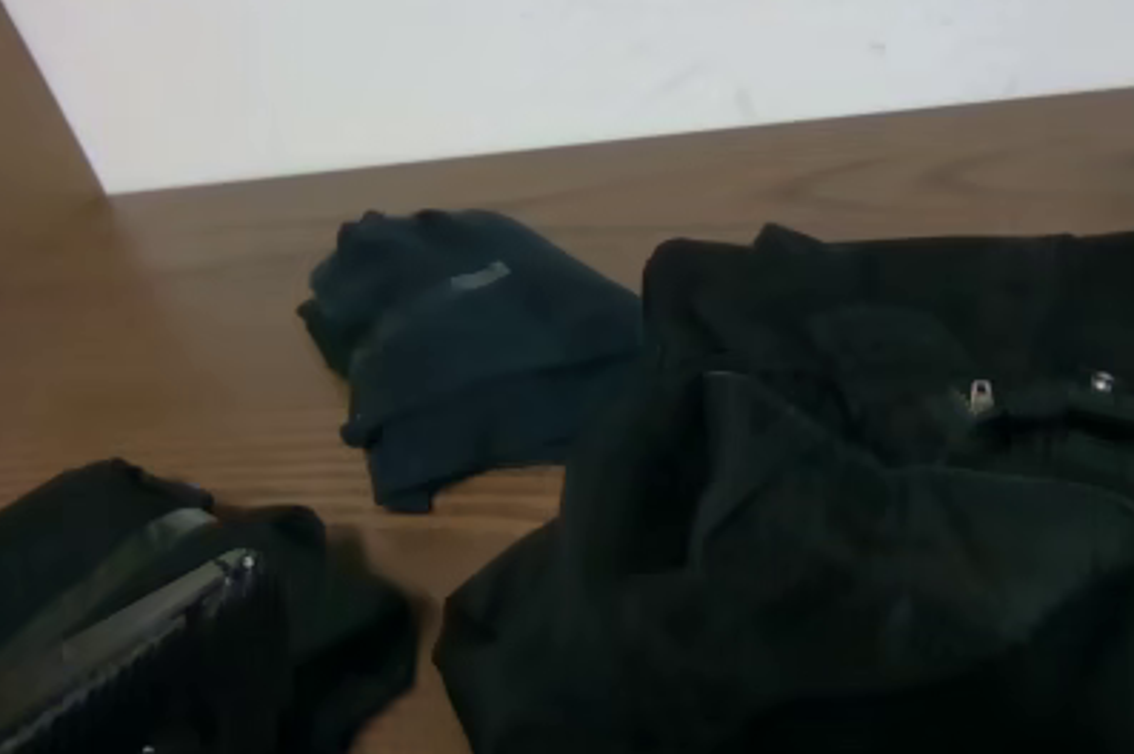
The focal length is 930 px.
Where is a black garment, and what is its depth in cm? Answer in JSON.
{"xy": [478, 335], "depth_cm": 39.3}
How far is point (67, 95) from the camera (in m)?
0.671
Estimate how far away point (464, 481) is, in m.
0.366
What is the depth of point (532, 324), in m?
0.398
